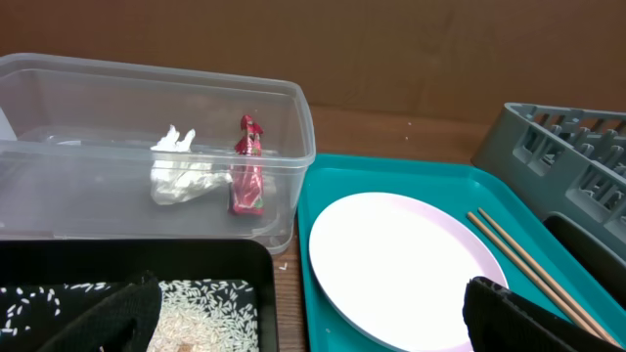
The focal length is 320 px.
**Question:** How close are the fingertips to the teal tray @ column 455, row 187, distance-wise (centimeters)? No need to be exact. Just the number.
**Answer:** 41

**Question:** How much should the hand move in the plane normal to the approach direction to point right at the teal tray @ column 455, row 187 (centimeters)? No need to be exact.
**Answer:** right 20, down 14

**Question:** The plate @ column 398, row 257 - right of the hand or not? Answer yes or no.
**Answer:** Yes.

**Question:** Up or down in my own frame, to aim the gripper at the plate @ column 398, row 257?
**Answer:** down

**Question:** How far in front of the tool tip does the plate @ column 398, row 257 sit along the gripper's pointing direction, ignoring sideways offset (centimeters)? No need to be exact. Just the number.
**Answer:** 18

